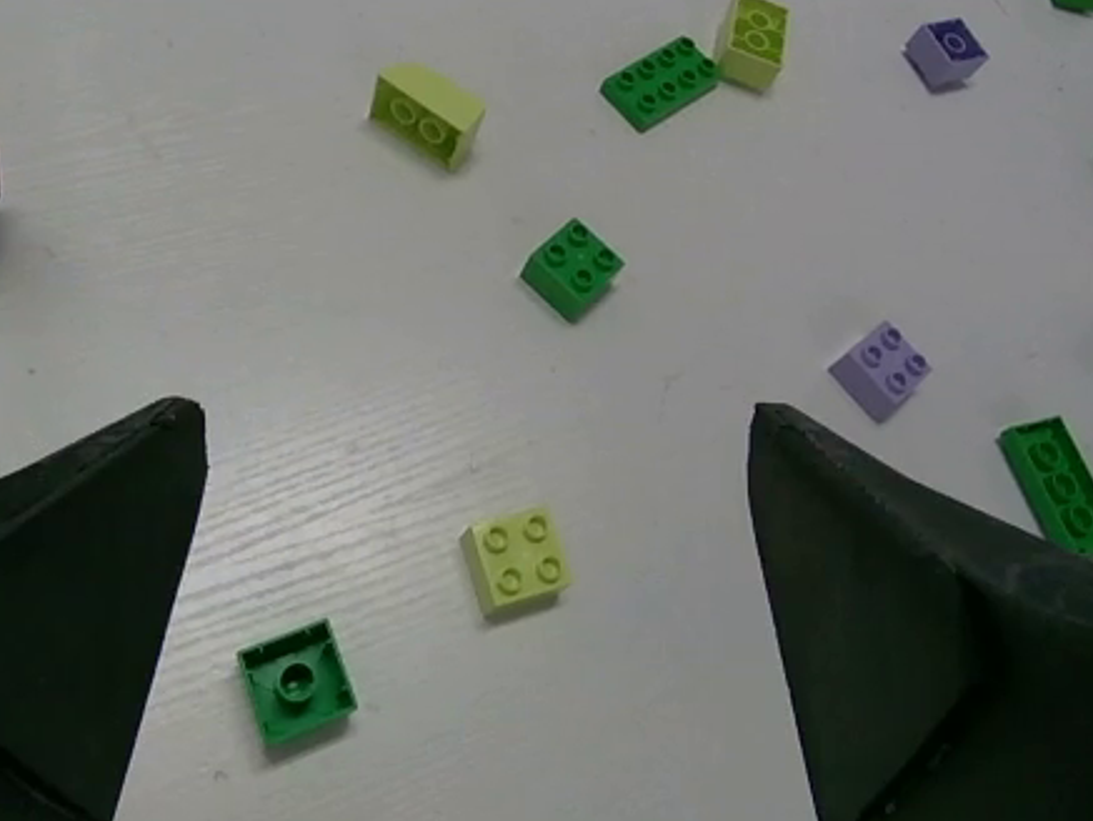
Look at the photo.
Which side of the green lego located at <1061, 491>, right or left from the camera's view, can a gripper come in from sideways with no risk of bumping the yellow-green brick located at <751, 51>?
right
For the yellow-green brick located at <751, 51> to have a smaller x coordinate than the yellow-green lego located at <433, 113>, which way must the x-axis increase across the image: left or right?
left
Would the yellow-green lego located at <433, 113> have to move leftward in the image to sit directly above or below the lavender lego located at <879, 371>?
no
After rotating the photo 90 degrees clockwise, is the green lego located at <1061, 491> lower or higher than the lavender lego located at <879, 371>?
lower
